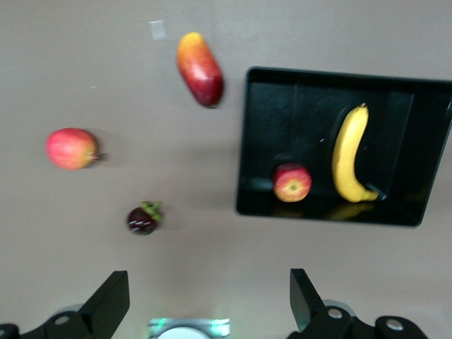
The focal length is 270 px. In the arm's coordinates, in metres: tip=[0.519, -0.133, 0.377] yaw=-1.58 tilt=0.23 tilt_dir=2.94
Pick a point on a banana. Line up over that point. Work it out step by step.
Banana: at (349, 187)
Going straight down, the gripper lands at: (231, 142)
Error right in the picture ≈ 0.224 m
Error up in the picture ≈ -0.081 m
Picture right, in the arm's axes = (cos(yaw), sin(yaw)) = (cos(-1.58), sin(-1.58)) = (-0.009, -1.000)
Picture up, in the arm's axes = (-sin(yaw), cos(yaw)) = (1.000, -0.009)
Move = error right × picture right + error up × picture up = 0.224 × (-0.009, -1.000) + (-0.081) × (1.000, -0.009) = (-0.083, -0.223) m
New position = tip + move = (0.519, -0.133) + (-0.083, -0.223) = (0.436, -0.356) m
Length of the move = √((-0.083)² + (-0.223)²) = 0.238 m
Lined up before the move (within 0.02 m)? 0.238 ≥ 0.02, so no
